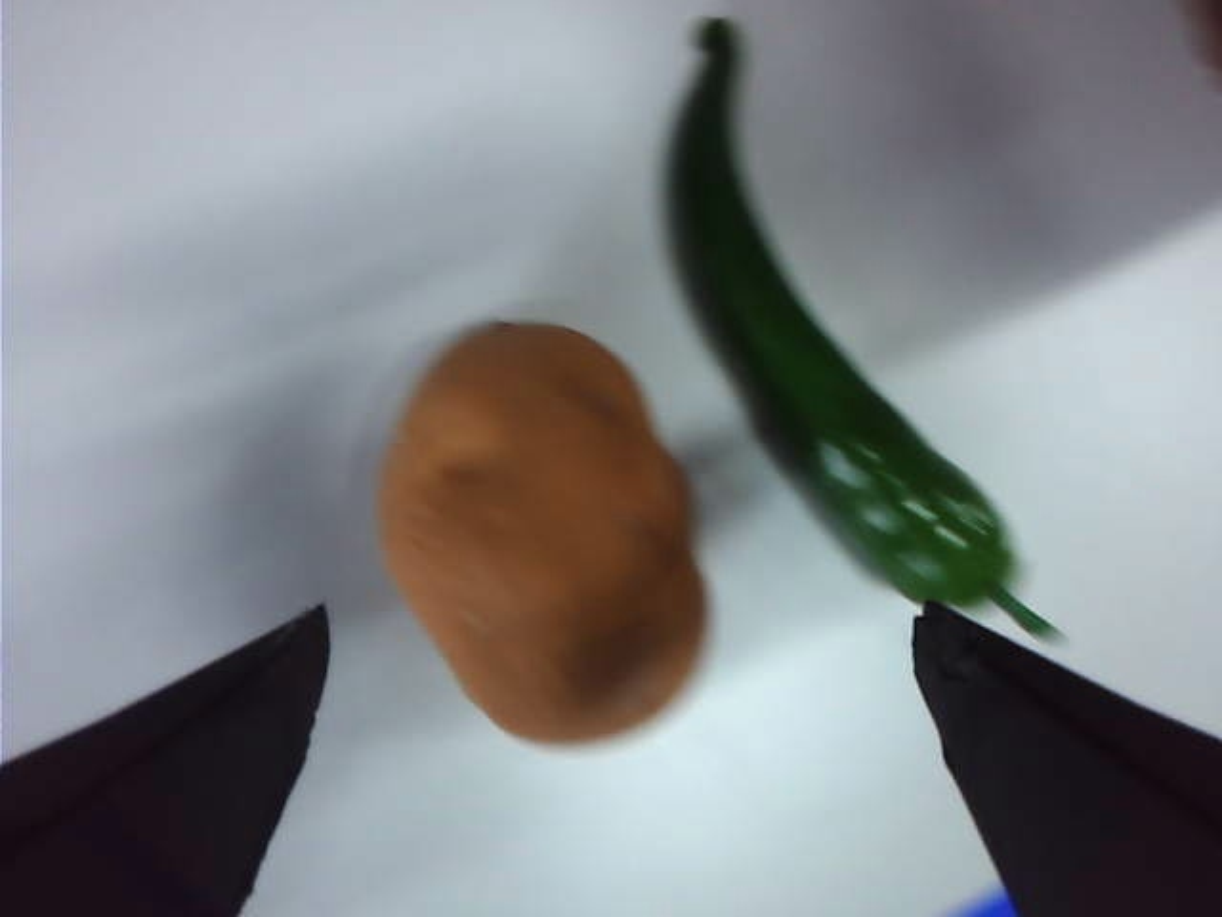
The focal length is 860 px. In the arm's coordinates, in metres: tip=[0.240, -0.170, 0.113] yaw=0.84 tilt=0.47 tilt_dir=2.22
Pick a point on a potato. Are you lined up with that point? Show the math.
Potato: pixel (537, 507)
Spot straight below the gripper: (611, 621)
Gap right in the image ≈ -0.014 m
Gap up in the image ≈ 0.021 m
Image right, in the arm's axes = (cos(yaw), sin(yaw)) = (cos(0.84), sin(0.84)) = (0.667, 0.745)
Image up, in the arm's axes = (-sin(yaw), cos(yaw)) = (-0.745, 0.667)
Move = gap right * image right + gap up * image up = -0.014 * (0.667, 0.745) + 0.021 * (-0.745, 0.667) = (-0.025, 0.004) m
Goal = tip + move = (0.240, -0.170) + (-0.025, 0.004) = (0.215, -0.166) m
Length of the move = sqrt((-0.025)^2 + 0.004^2) = 0.025 m
Lined up (within 0.02 m)? 0.025 >= 0.02, so no
